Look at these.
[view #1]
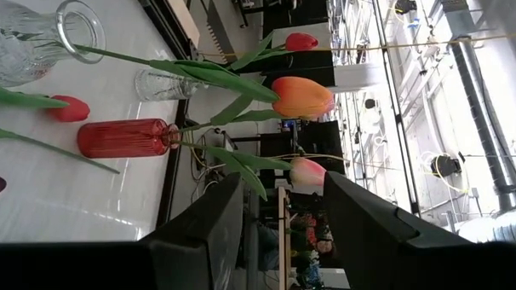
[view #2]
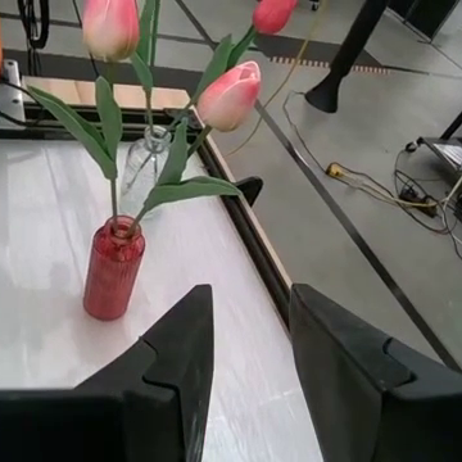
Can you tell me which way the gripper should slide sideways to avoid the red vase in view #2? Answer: right
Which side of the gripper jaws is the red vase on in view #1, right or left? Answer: left
